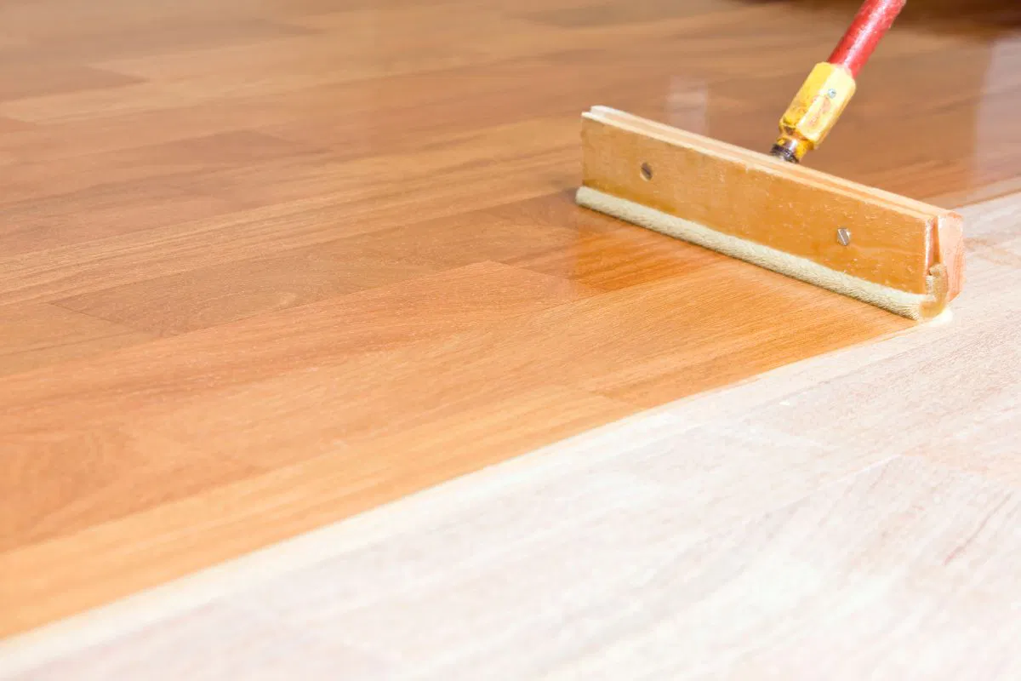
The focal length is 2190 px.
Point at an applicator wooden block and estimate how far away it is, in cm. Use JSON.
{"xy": [772, 214], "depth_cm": 135.4}
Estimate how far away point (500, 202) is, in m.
1.506
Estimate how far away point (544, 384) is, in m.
1.181
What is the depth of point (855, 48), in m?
1.446
